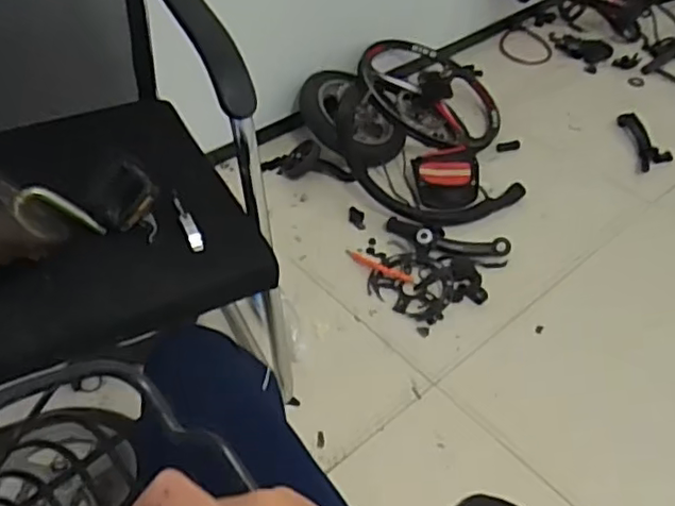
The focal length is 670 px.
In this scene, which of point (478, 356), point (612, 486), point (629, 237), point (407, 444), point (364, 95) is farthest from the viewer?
point (364, 95)

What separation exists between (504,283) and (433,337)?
0.662 feet

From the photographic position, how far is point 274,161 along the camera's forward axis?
1632mm

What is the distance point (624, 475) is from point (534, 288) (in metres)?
0.429

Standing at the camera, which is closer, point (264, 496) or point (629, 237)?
point (264, 496)

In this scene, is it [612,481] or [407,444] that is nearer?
[612,481]

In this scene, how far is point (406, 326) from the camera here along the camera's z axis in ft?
4.320

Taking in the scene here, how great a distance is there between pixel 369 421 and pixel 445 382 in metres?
0.168

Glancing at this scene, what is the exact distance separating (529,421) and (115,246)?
2.528ft

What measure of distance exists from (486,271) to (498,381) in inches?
10.29

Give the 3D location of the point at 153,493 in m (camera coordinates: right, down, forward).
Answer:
(-0.083, 0.109, 0.300)

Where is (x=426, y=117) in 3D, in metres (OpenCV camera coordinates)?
(0.235, -0.357, 1.752)

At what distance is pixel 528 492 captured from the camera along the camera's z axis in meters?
1.108

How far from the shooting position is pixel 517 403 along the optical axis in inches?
47.26

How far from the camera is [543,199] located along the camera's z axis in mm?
1560

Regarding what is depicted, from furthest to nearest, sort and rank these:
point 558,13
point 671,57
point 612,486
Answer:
point 558,13
point 671,57
point 612,486

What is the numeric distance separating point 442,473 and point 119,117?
77.6 centimetres

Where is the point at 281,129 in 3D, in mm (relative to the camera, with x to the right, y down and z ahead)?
(-143, -315, 1693)

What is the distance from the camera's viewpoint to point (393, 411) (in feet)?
3.888

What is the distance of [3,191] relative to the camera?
78.1 centimetres

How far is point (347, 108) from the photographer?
1.558 m

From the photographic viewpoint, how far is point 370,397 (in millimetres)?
1202

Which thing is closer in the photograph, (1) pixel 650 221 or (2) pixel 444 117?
(1) pixel 650 221
